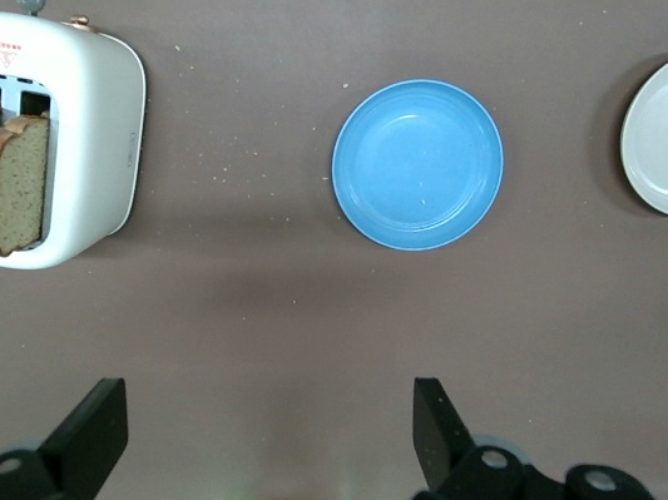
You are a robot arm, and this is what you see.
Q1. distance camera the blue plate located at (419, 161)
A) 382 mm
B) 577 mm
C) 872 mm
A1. B) 577 mm

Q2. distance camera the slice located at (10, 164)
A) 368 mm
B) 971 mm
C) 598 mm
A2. A) 368 mm

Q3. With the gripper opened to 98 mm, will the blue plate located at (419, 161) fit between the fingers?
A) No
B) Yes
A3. A) No

